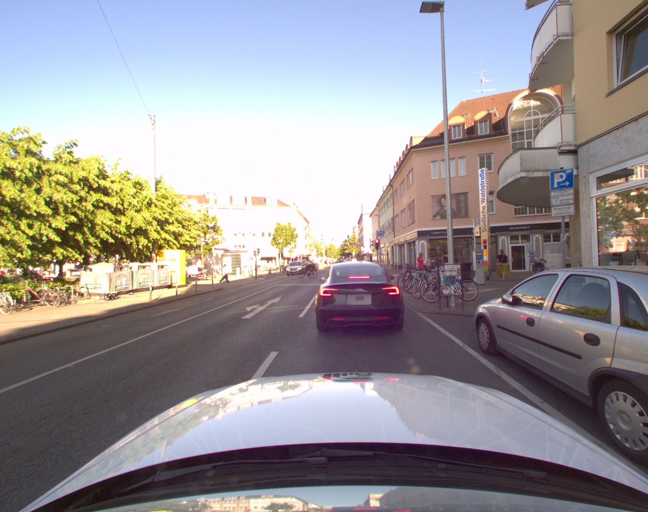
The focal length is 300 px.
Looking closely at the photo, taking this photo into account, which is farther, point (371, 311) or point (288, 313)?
point (288, 313)

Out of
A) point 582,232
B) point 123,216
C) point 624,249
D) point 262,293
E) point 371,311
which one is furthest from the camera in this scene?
point 123,216

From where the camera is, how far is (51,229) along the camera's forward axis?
13.3 metres

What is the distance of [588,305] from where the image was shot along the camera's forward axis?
2.84 metres

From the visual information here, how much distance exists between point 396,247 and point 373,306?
1334 inches

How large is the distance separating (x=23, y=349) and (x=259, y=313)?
480cm

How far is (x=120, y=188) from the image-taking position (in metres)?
16.8

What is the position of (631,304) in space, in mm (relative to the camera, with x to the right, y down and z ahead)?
(2412, 373, 2227)

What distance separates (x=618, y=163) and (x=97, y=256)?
22259mm

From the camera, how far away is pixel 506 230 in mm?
23796

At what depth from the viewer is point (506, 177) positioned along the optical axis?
9458 millimetres

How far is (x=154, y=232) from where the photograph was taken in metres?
18.3

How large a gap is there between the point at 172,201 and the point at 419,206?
19523mm

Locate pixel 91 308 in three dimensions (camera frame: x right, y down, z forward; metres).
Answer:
(-8.67, 1.96, 12.03)

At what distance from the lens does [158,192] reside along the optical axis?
20.6m

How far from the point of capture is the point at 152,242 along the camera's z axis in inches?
763

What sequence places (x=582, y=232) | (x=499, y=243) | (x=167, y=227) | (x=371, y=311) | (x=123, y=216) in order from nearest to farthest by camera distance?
1. (x=371, y=311)
2. (x=582, y=232)
3. (x=123, y=216)
4. (x=167, y=227)
5. (x=499, y=243)

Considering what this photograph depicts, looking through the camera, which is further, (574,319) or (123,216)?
(123,216)

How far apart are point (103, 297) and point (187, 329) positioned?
32.6ft

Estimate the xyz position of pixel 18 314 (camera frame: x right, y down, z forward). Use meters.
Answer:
(-10.15, 1.93, 10.86)

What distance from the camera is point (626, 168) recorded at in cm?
783

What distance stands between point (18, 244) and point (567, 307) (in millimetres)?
16129

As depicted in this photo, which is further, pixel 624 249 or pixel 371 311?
pixel 624 249
